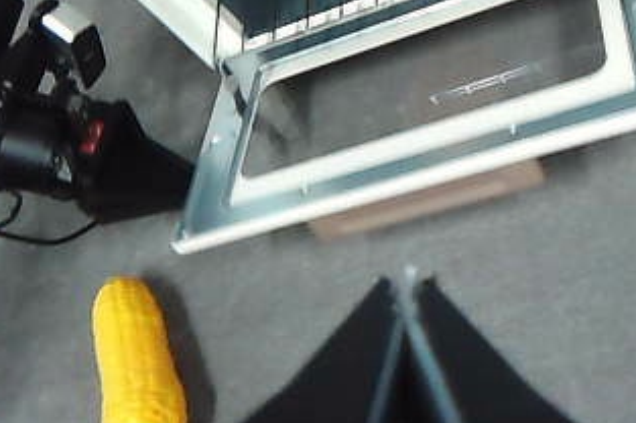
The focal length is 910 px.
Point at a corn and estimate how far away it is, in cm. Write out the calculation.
Position in the image: (145, 407)
Edges: (101, 376), (174, 370)
Span in pixels = √((174 − 101)² + (376 − 370)²) = 73 px
Real span ≈ 4.1 cm
Distance = focal length × real span / span in pixels = 910 × 4.1 / 73 = 51.1 cm
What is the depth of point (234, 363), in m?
0.539
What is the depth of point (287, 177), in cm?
52.3
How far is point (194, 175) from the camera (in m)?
0.567
